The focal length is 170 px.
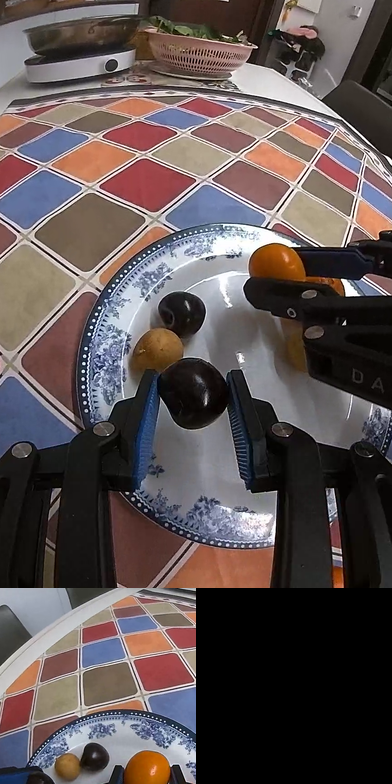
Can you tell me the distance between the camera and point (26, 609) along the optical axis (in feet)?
2.643

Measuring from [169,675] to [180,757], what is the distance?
11.5 centimetres

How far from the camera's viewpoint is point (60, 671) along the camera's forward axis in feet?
0.903

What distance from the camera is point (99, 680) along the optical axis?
0.236 meters

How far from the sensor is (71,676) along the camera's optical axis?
257 millimetres

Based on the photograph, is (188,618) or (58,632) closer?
(188,618)

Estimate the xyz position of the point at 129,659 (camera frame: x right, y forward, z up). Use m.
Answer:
(0.045, 0.251, 0.041)

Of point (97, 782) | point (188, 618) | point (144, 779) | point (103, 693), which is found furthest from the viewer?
point (188, 618)

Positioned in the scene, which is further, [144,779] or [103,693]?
[103,693]

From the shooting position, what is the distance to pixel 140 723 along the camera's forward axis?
0.161m

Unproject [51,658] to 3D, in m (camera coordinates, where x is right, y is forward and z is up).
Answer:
(-0.088, 0.313, 0.054)

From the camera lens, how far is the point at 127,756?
0.149 m

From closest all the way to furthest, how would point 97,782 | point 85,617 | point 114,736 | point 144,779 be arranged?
1. point 144,779
2. point 97,782
3. point 114,736
4. point 85,617

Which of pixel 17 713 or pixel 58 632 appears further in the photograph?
pixel 58 632

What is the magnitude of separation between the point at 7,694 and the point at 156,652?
0.265 m

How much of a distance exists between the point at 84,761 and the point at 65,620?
379mm

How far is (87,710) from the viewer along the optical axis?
8.13 inches

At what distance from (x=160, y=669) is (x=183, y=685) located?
0.137 ft

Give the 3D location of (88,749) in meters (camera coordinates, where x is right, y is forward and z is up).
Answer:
(-0.010, 0.146, -0.055)

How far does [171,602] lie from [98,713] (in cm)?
37.6

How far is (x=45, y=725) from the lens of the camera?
0.687 feet

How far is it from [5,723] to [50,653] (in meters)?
0.153

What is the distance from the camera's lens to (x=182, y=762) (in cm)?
12.5
